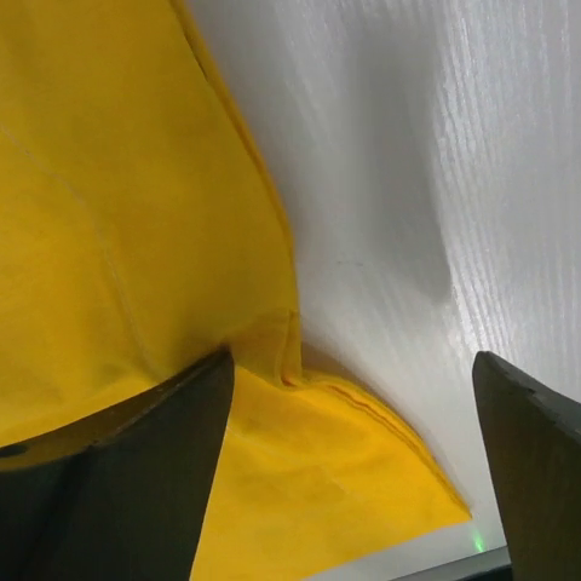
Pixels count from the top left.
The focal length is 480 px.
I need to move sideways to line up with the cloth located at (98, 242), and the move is two inches left.
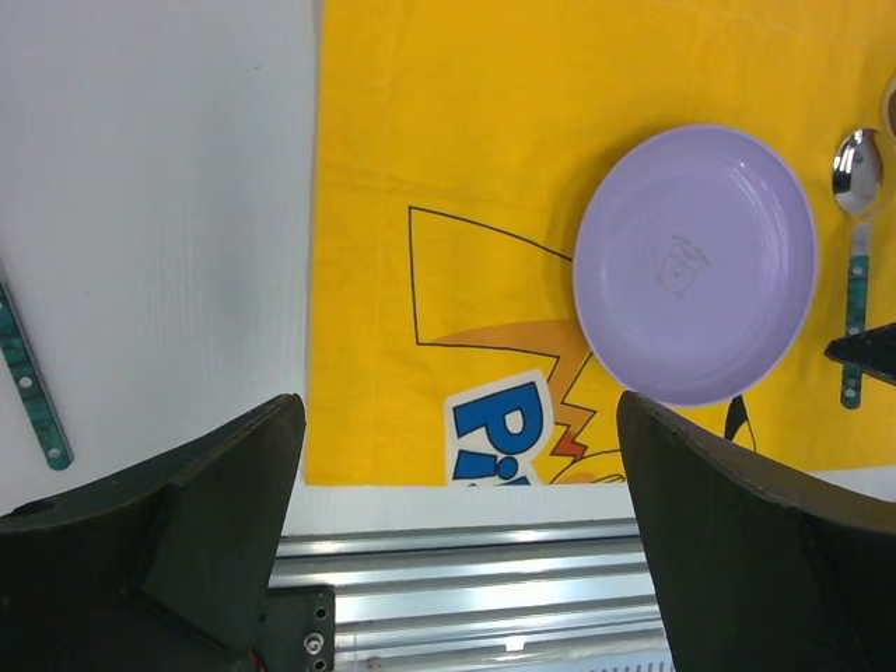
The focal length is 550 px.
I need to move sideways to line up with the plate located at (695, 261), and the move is seven inches right.
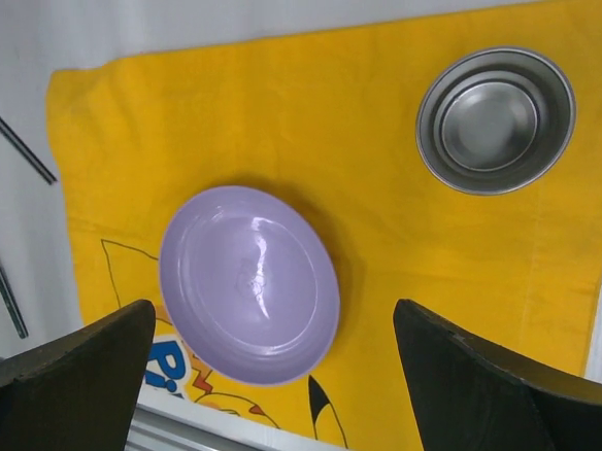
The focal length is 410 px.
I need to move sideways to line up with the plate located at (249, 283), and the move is one inch left.
